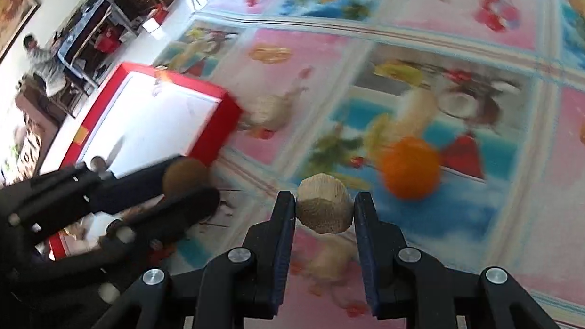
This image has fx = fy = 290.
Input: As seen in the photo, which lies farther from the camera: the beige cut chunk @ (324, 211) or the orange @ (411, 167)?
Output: The orange.
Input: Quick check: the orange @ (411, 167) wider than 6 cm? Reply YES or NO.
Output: NO.
